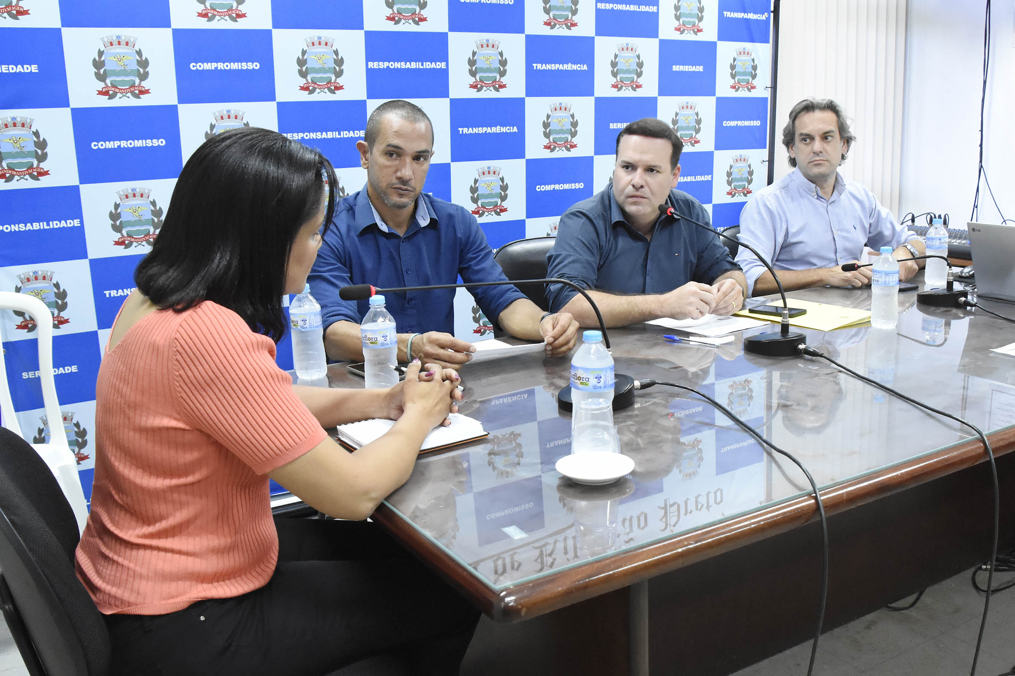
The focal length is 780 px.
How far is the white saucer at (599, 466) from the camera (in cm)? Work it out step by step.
Edge pixels: (555, 466), (634, 466)
Real span ≈ 10.9 cm
Span in pixels = 634 − 555 = 79 px
Distance = focal length × real span / span in pixels = 780 × 10.9 / 79 = 107.6 cm
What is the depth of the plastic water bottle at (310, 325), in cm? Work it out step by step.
Edge pixels: (306, 283), (315, 379)
Real span ≈ 22.1 cm
Span in pixels = √((315 − 306)² + (379 − 283)²) = 96 px
Distance = focal length × real span / span in pixels = 780 × 22.1 / 96 = 179.6 cm
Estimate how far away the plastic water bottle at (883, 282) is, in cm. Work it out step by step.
Edge pixels: (886, 246), (884, 329)
Real span ≈ 21.0 cm
Span in pixels = √((886 − 884)² + (329 − 246)²) = 83 px
Distance = focal length × real span / span in pixels = 780 × 21.0 / 83 = 197.3 cm
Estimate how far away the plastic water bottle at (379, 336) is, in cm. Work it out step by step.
Edge pixels: (376, 294), (383, 387)
Real span ≈ 19.6 cm
Span in pixels = √((383 − 376)² + (387 − 294)²) = 93 px
Distance = focal length × real span / span in pixels = 780 × 19.6 / 93 = 164.4 cm
